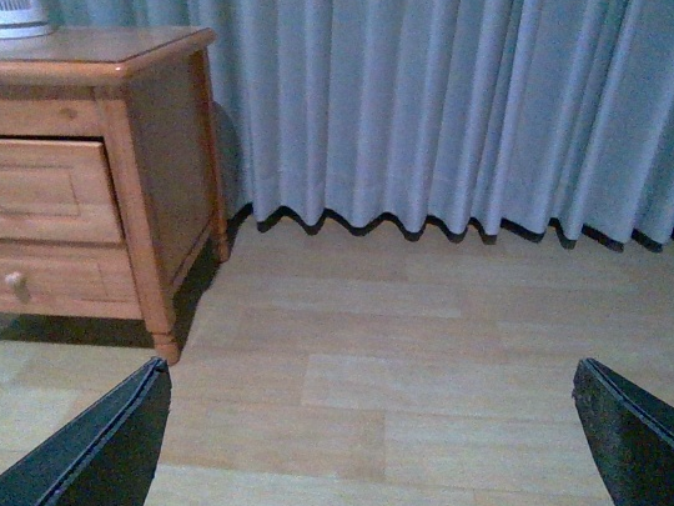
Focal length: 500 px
| nearer item, pixel (x=513, y=332) vs pixel (x=237, y=110) | Pixel (x=513, y=332). |
| proximity winner pixel (x=292, y=19) vs pixel (x=23, y=31) | Pixel (x=23, y=31). |
| pixel (x=170, y=284) depth value | 80.2 centimeters. |
| nearer of pixel (x=527, y=126) and pixel (x=268, y=399) | Pixel (x=268, y=399). |
